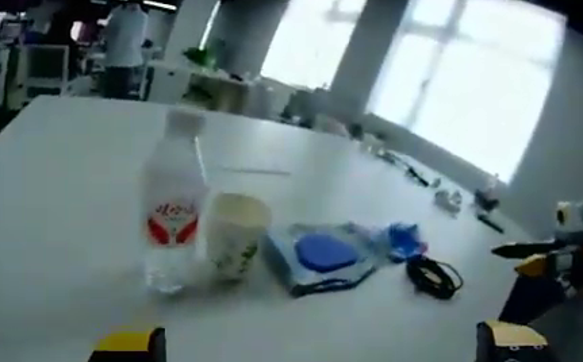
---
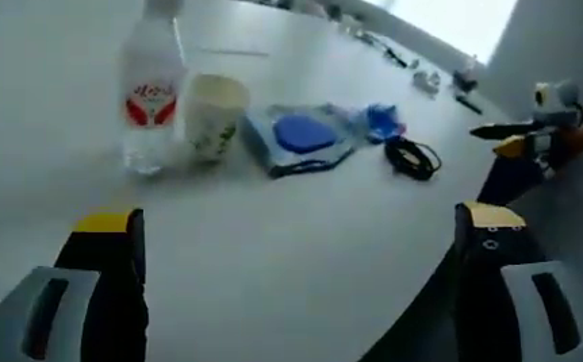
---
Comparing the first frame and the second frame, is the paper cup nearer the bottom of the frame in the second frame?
No
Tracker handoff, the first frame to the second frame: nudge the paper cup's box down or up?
Up
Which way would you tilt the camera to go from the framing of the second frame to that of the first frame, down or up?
Up
